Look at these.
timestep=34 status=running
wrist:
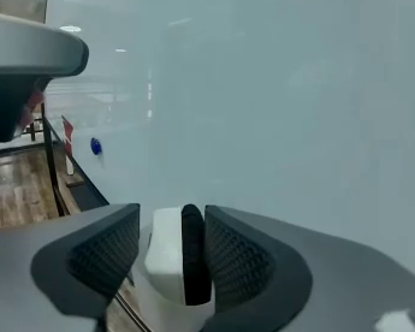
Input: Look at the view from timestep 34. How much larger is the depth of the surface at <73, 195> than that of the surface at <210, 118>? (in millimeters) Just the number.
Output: 179
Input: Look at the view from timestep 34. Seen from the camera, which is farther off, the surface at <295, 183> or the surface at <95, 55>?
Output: surface at <95, 55>
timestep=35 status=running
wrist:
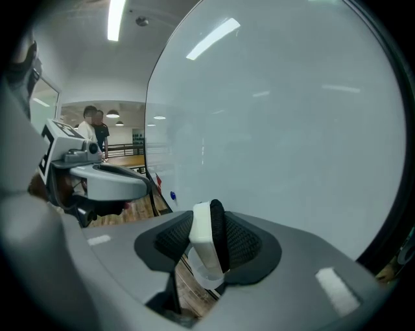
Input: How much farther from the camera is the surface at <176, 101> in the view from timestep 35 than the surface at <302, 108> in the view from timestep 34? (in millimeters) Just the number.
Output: 139
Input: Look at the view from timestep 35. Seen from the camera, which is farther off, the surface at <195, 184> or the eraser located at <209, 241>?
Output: surface at <195, 184>
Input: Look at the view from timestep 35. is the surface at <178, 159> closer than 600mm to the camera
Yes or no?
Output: Yes
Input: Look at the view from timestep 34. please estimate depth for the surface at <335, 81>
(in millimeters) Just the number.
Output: 81
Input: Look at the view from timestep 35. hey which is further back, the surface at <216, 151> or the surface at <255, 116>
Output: surface at <216, 151>
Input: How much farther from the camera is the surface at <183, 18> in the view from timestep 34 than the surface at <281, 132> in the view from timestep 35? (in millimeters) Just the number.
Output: 35
